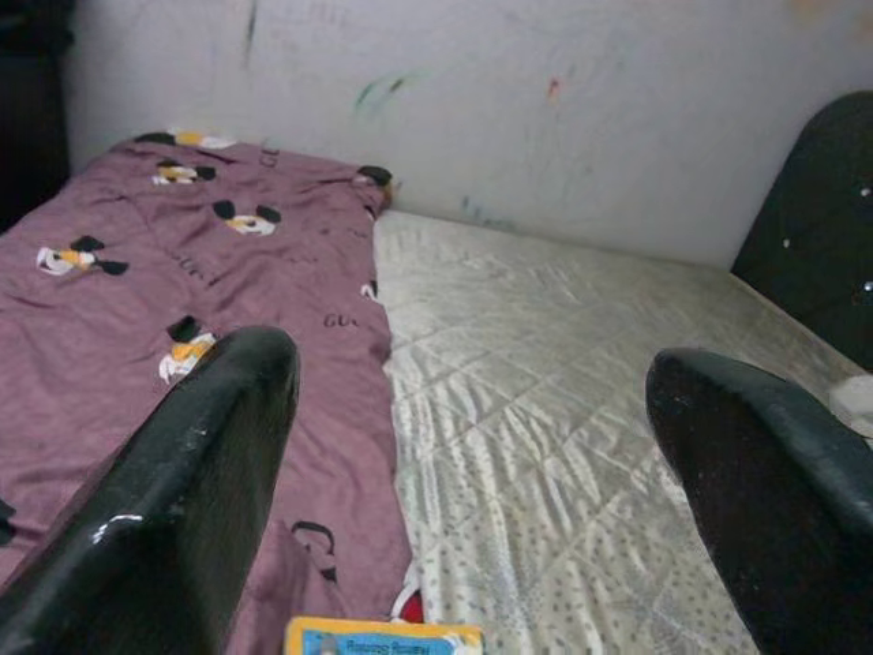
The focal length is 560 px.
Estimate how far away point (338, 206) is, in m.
1.276
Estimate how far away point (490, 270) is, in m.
1.257
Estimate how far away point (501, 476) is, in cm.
67.3
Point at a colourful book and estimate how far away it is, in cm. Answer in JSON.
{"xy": [310, 635], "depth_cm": 42.8}
